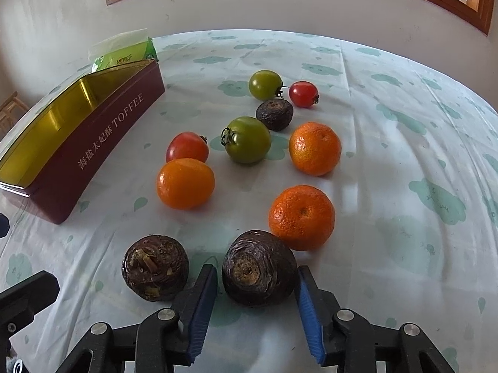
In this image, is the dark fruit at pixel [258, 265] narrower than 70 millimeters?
yep
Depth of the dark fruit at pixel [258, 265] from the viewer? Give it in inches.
4.2 inches
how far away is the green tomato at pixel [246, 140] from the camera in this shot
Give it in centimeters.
16.0 centimeters
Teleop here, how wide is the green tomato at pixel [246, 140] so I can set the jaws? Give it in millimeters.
34 millimeters
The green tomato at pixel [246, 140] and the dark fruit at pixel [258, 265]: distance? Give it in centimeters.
9.3 centimeters
